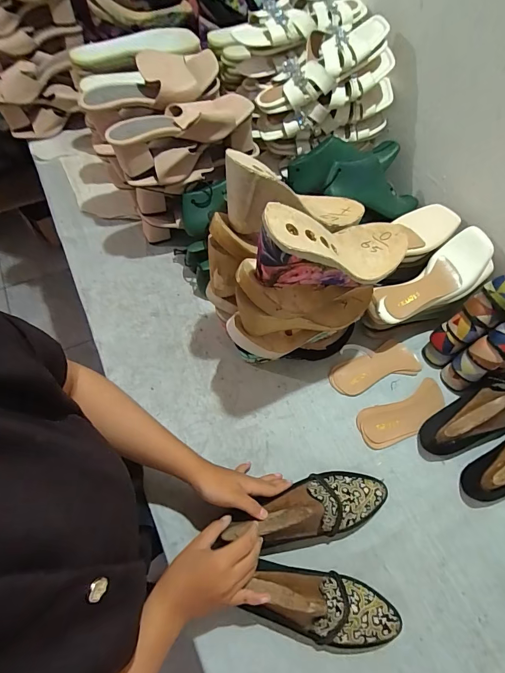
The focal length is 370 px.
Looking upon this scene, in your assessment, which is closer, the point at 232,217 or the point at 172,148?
the point at 232,217

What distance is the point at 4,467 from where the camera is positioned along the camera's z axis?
0.701 feet

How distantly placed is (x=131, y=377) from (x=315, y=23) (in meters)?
0.698

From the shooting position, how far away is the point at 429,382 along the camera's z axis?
2.114 feet

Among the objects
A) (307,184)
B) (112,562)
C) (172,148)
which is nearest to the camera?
(112,562)

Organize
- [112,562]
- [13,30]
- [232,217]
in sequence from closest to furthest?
[112,562] → [232,217] → [13,30]

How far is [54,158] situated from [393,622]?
108.3 centimetres

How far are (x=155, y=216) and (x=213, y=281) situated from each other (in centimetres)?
25.9

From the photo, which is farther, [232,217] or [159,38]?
[159,38]

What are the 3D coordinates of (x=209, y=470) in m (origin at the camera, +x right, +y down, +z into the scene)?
(-0.054, 0.173, 0.471)

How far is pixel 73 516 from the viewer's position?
0.780 ft

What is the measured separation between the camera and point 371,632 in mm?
443

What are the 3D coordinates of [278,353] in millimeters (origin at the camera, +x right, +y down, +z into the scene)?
(41, 28, 571)

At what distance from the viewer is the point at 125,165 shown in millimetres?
607

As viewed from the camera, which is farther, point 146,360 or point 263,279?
point 146,360

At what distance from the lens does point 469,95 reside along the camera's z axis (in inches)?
24.13

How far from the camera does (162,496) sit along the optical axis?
1.795ft

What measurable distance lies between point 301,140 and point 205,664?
2.798ft

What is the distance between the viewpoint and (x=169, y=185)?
2.105ft

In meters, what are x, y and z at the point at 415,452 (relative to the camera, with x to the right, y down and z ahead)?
(0.268, 0.191, 0.590)

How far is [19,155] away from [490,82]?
5.712 feet

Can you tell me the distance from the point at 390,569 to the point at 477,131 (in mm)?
702

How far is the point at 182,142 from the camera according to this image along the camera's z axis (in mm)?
617
